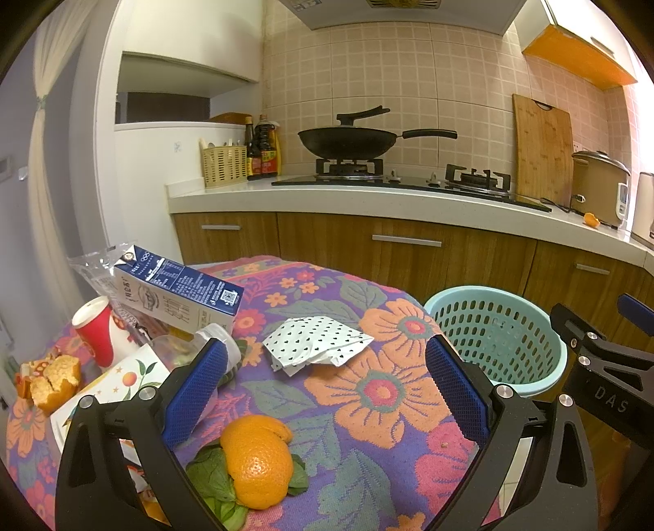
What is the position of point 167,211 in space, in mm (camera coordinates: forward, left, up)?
(656, 498, 185)

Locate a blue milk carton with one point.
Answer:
(180,292)

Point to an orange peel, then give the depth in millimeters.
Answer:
(258,466), 103 millimeters

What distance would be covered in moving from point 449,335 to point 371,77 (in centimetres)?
100.0

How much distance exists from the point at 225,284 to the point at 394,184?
449 mm

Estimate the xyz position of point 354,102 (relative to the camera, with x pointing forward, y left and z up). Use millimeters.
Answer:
(883, -112, 704)

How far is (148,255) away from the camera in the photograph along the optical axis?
0.657 feet

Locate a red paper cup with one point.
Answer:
(96, 329)

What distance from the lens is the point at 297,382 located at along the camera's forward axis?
0.199 metres

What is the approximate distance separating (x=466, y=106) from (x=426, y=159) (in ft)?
1.009

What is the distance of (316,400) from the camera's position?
0.181 metres

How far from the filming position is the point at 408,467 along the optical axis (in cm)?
12.2

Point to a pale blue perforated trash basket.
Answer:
[494,339]

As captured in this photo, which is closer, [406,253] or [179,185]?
[406,253]

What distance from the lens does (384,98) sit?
2.747 feet

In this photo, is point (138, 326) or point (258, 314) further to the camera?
point (258, 314)

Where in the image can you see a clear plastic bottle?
[232, 351]

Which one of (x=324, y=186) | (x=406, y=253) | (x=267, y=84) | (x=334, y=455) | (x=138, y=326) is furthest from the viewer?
(x=267, y=84)

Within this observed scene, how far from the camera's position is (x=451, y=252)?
47.2cm

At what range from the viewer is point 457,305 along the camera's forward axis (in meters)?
0.441

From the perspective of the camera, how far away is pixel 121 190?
479mm

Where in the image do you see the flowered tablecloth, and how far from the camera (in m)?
[380, 392], 0.185 m

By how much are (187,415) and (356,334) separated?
17.6cm
